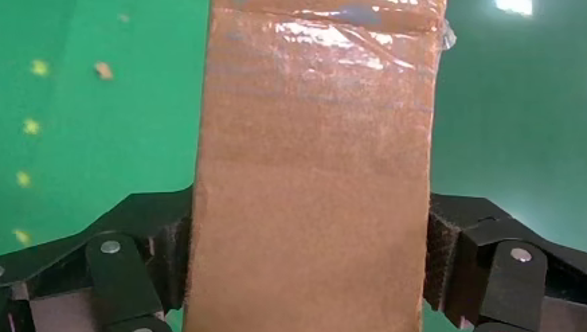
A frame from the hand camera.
| viewer distance to the point at (2, 203) | 46.8 centimeters |
| closest to lens, the point at (548, 23) or the point at (120, 141) | The point at (120, 141) |
| the point at (92, 2) camera distance | 51.5 centimeters |
| lens-to-point at (176, 66) distance | 53.6 centimeters |
| the point at (61, 164) distance from lens | 48.8 centimeters |
| the point at (147, 110) depth | 52.0 centimeters |
| the point at (176, 66) / the point at (92, 2) distance | 9.4 centimeters |
